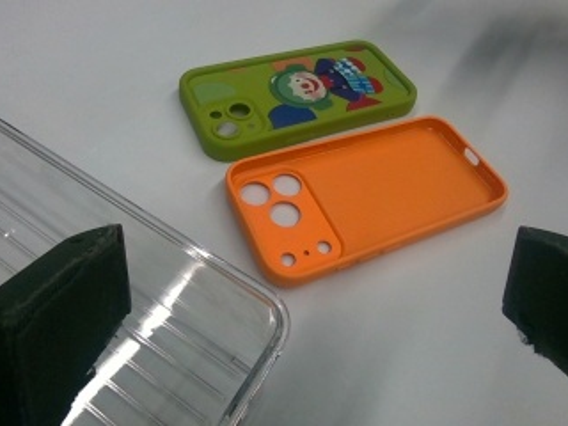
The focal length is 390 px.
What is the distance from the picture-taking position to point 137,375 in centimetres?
15.5

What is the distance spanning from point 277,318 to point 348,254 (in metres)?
0.050

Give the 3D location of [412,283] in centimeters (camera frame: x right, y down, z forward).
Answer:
(6.5, 3.5, 19.3)

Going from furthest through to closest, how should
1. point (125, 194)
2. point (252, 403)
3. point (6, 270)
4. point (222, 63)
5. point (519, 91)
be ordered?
point (519, 91) > point (222, 63) > point (125, 194) > point (6, 270) > point (252, 403)

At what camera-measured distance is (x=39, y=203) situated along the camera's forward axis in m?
0.197

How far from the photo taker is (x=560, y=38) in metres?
0.352

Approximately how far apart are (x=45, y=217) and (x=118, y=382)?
0.094 meters

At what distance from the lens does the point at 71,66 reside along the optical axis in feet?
0.859

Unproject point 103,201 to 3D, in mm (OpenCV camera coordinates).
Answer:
(-95, -6, 202)

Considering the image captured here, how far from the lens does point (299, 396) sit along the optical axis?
0.157 m

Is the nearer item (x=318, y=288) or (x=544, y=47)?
(x=318, y=288)

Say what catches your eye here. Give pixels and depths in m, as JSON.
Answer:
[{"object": "orange case", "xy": [362, 196], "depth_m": 0.219}]

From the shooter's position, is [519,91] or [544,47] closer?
[519,91]

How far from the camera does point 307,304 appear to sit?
181mm

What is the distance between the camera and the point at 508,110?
283 mm

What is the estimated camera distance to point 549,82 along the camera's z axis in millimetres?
310

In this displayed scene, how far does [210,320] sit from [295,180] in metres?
0.092

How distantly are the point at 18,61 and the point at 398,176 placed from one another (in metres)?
0.264
